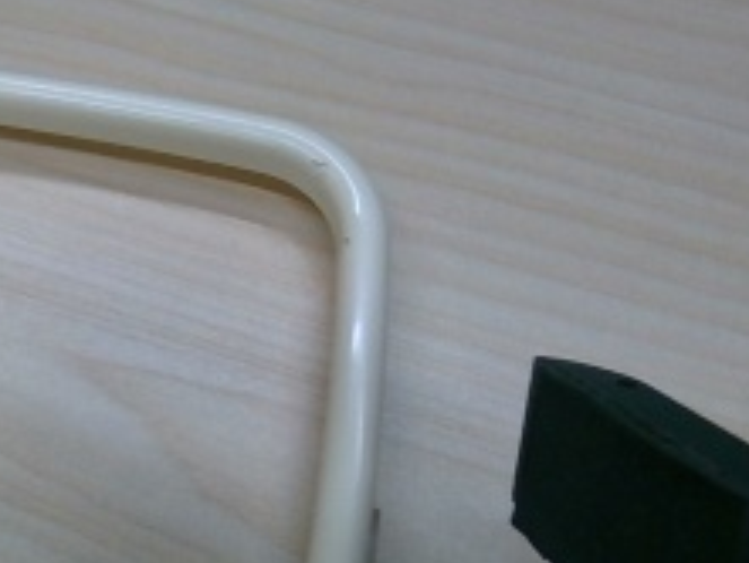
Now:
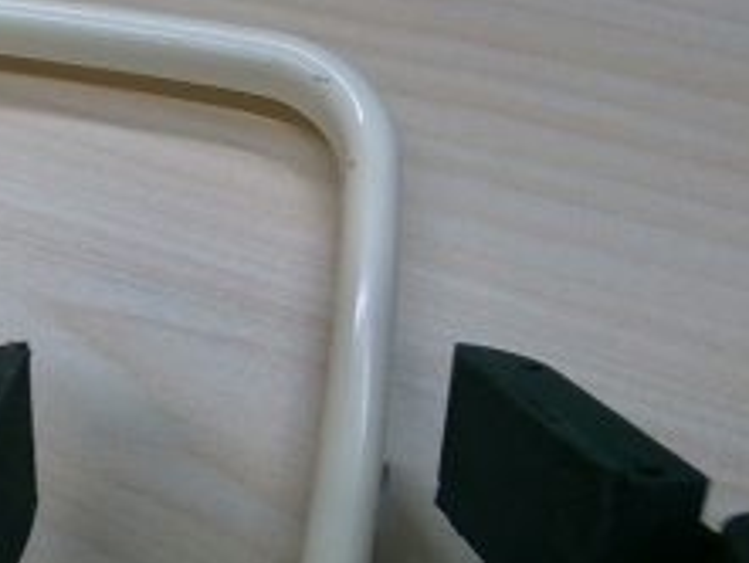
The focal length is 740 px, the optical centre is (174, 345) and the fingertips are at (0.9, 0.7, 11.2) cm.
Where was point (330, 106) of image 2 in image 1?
[327, 187]
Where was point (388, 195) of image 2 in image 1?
[377, 258]
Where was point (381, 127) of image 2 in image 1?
[371, 203]
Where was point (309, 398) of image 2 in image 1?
[307, 447]
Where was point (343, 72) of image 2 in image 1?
[338, 156]
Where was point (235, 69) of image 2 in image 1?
[239, 150]
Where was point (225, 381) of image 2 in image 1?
[232, 431]
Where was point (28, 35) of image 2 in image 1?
[54, 113]
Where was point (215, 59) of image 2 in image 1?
[224, 141]
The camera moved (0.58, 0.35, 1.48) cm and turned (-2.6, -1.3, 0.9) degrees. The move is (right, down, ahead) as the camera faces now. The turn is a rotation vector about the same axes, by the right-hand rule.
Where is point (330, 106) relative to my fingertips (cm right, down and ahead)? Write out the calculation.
In image 1: (327, 187)
Lens distortion: small
With the camera's turn undone = (327, 187) rotated by (2.6, 1.3, -0.9) degrees = (344, 148)
Shift in y = 148 − 106 = 42 px
Pixels from centre = 148 − 345 = -197 px
Depth = (focal length × move down − pixels from centre × move ahead) / shift = (740 × 0.35 − (-197) × 1.48) / 42 = (259 − (-291.56)) / 42 = 550.56 / 42 = 13.1 cm
Right of the camera = (x − centre x) × depth / focal length = (330 − 174) × 13.1 / 740 = 2.8 cm
Down from the camera = (y − centre y) × depth / focal length = (106 − 345) × 13.1 / 740 = -4.2 cm
From the fingertips = (right, down, depth) − fingertips = (2.8, -4.2, 13.1) − (0.9, 0.7, 11.2) = (1.9, -4.9, 1.9) cm
Between the fingers? no
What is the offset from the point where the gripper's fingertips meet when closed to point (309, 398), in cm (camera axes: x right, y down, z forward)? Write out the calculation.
In image 1: (307, 447)
Lens distortion: small
With the camera's turn undone = (307, 447) rotated by (2.6, 1.3, -0.9) degrees = (325, 411)
Shift in x = 325 − 309 = 16 px
Pixels from centre = 325 − 174 = 151 px
Depth = (focal length × move right − pixels from centre × move ahead) / shift = (740 × 0.58 − 151 × 1.48) / 16 = (429.2 − 223.48) / 16 = 205.72 / 16 = 12.9 cm
Right of the camera = (x − centre x) × depth / focal length = (309 − 174) × 12.9 / 740 = 2.4 cm
Down from the camera = (y − centre y) × depth / focal length = (398 − 345) × 12.9 / 740 = 0.9 cm
From the fingertips = (right, down, depth) − fingertips = (2.4, 0.9, 12.9) − (0.9, 0.7, 11.2) = (1.5, 0.2, 1.7) cm
Between the fingers? maybe
